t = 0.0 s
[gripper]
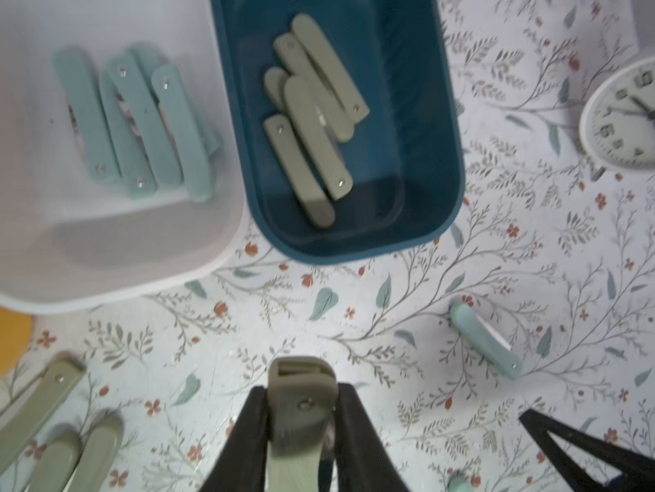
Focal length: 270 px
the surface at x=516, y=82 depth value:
12.0 inches
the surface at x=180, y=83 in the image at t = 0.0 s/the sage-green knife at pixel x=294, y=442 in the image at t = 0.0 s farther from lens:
the surface at x=180, y=83 in the image at t = 0.0 s
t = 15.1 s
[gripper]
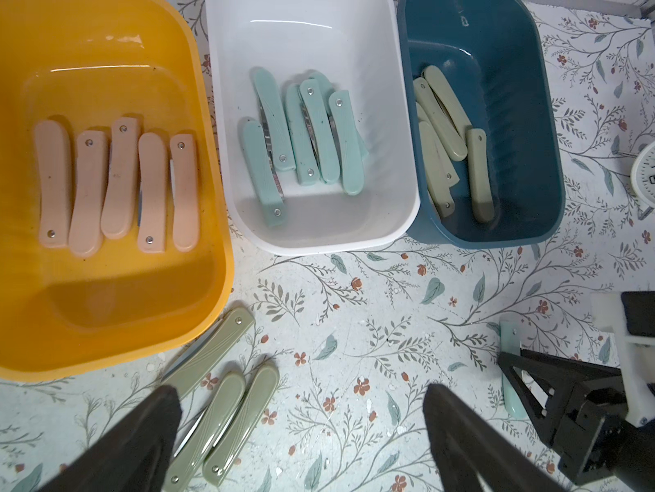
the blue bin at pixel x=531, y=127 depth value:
11.9 inches
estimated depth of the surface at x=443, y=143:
12.3 inches
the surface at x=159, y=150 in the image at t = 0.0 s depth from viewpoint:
7.8 inches
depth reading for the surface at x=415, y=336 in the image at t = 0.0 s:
10.5 inches
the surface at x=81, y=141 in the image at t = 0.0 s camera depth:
7.6 inches
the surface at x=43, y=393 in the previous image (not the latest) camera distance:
7.4 inches
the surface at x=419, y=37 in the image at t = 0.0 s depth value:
8.7 inches
